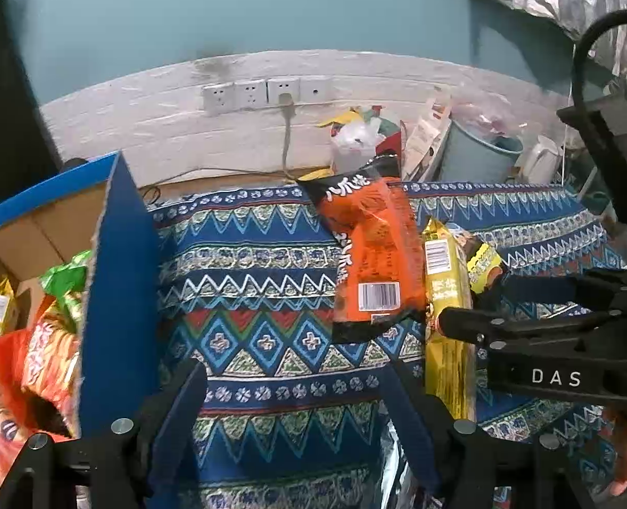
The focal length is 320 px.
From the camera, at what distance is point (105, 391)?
11.2 centimetres

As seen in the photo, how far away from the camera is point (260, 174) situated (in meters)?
0.921

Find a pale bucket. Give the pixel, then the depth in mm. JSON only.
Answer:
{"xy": [473, 154], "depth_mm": 729}

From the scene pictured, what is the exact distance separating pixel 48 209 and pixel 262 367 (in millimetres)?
249

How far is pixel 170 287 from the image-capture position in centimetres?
25.1

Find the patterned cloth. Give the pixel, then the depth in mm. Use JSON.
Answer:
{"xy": [263, 293], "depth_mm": 253}

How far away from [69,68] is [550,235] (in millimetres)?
1033

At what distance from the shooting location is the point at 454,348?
0.194 meters

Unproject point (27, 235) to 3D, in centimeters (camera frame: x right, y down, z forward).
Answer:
(-28.9, -2.8, 22.4)

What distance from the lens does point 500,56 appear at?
690mm

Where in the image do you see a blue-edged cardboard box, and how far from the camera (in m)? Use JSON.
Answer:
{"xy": [120, 293], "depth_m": 0.164}

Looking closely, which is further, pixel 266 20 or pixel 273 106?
pixel 273 106

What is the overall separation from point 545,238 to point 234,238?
0.376 m

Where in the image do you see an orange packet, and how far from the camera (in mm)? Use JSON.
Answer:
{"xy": [372, 253], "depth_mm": 236}

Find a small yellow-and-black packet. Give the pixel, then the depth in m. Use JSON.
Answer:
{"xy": [481, 262], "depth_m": 0.265}

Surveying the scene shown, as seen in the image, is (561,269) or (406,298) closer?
(406,298)

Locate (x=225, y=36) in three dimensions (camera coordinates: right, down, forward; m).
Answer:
(-0.194, -0.520, 0.595)

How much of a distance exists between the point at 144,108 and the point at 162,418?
33.10 inches

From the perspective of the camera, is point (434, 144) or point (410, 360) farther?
point (434, 144)

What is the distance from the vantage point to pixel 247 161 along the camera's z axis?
88.4 centimetres

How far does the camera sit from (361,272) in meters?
0.235

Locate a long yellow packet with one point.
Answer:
(445, 304)

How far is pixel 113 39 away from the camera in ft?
1.668
